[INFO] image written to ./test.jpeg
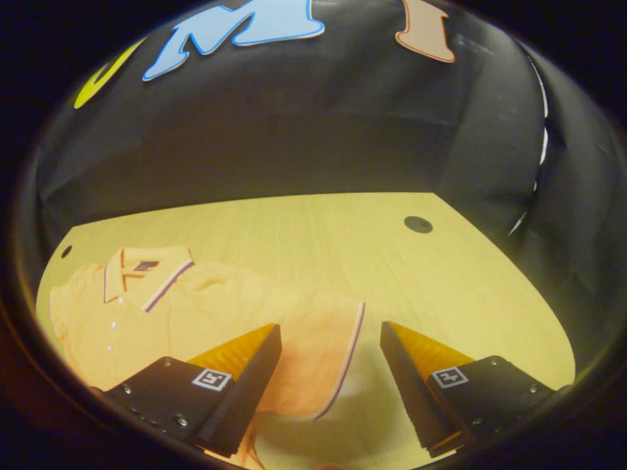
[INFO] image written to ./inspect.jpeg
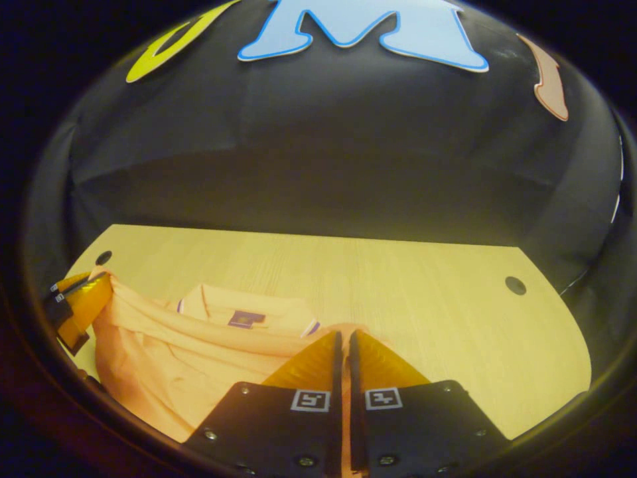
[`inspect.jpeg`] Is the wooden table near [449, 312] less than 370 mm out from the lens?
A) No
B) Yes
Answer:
B
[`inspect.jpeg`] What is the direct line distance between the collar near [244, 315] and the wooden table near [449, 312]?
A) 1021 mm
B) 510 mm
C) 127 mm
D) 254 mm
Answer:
D
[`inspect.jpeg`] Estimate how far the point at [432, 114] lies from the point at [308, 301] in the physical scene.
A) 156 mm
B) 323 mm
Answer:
B
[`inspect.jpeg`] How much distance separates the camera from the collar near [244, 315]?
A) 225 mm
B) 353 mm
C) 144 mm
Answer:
A
